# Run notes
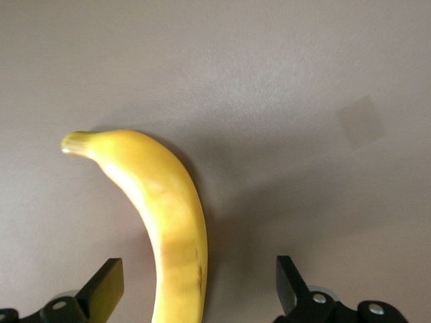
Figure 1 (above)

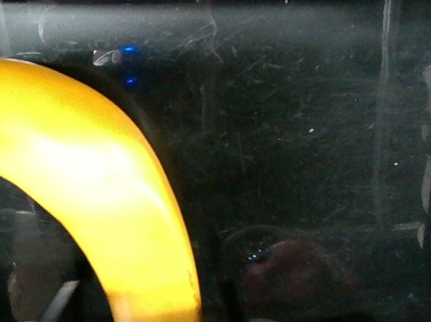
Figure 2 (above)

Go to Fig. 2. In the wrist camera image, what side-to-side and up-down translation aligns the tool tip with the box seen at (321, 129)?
Jog 68 mm right and 72 mm up.
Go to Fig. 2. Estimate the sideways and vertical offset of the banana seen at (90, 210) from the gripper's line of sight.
Approximately 15 mm left and 49 mm up.
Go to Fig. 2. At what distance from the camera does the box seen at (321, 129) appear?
Estimated at 152 mm.
